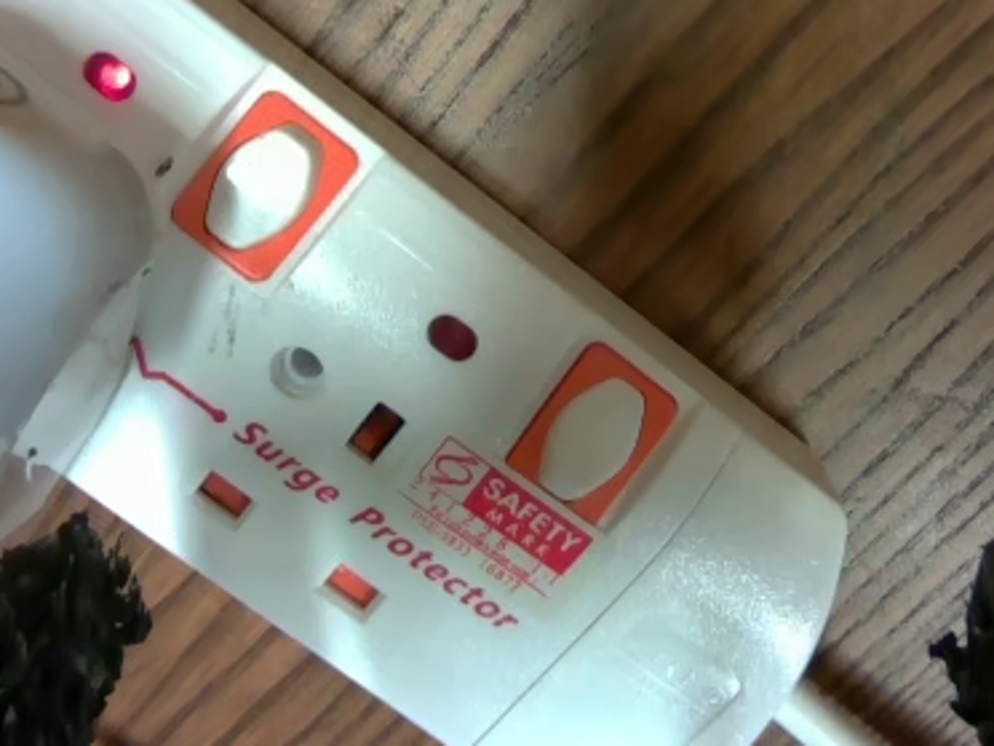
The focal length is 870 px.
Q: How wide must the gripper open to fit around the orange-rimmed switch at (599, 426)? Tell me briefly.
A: About 0.6 in.
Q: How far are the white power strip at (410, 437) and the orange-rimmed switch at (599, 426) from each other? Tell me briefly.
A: They're about 1.0 in apart.
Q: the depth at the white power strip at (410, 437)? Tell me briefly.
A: Close to 4.6 in.
